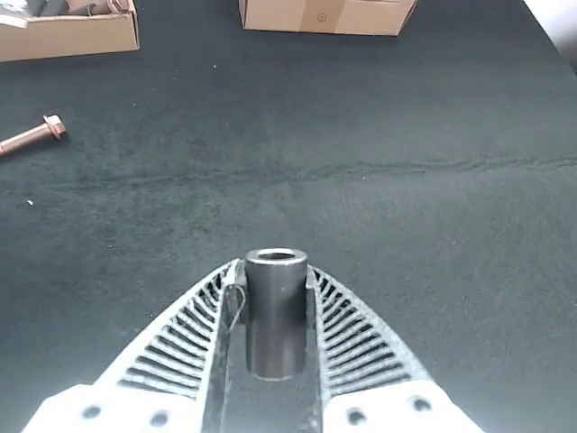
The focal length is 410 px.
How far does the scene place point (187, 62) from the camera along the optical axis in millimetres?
413

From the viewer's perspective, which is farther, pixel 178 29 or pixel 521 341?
pixel 178 29

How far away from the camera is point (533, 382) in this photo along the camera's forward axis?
305mm

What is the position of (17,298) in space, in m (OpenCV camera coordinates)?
(-0.182, 0.060, 0.281)

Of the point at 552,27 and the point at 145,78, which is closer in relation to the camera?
the point at 145,78

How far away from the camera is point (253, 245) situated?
0.326 metres

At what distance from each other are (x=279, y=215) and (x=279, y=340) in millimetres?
218

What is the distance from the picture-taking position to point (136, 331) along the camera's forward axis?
11.09 inches

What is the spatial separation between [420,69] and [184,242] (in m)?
0.326

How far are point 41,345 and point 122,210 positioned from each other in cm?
10.8

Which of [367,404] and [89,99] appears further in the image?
[89,99]

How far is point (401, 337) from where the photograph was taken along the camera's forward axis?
1.012 ft

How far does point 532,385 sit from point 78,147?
40.3 centimetres

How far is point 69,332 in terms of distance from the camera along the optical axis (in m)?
0.276

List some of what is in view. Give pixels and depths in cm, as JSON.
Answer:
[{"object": "dark metal sleeve", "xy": [275, 311], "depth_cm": 12.7}, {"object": "bolt", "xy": [32, 135], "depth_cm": 33.4}]

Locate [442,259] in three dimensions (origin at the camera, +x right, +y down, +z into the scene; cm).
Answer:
(13.4, 4.2, 34.6)

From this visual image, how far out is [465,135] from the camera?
419 mm

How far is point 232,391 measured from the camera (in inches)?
10.72
